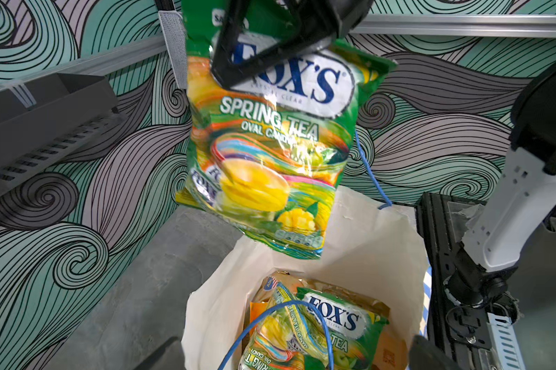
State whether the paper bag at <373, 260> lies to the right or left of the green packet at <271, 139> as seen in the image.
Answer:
right
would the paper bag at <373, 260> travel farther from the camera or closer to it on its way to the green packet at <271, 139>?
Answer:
closer
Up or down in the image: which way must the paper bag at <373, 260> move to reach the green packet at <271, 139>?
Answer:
up
